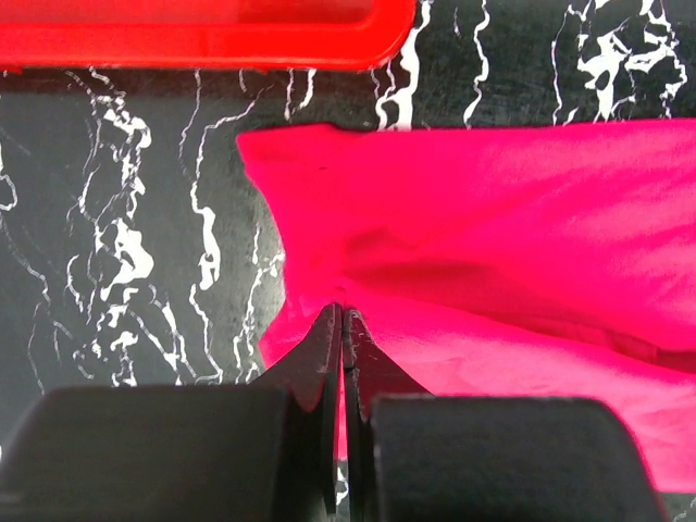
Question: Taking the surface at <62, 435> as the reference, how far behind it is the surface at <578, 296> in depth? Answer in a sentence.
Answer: The surface at <578, 296> sits 198 mm further back.

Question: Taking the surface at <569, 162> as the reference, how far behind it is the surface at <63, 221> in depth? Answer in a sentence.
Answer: The surface at <63, 221> sits 57 mm further back.

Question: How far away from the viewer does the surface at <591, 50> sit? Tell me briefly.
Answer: 207 mm or so.

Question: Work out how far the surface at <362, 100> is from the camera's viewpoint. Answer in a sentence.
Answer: The surface at <362, 100> sits about 228 mm away.

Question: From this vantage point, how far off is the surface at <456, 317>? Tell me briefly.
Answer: 237 mm.

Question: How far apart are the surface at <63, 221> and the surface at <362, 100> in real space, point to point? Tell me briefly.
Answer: 207 mm

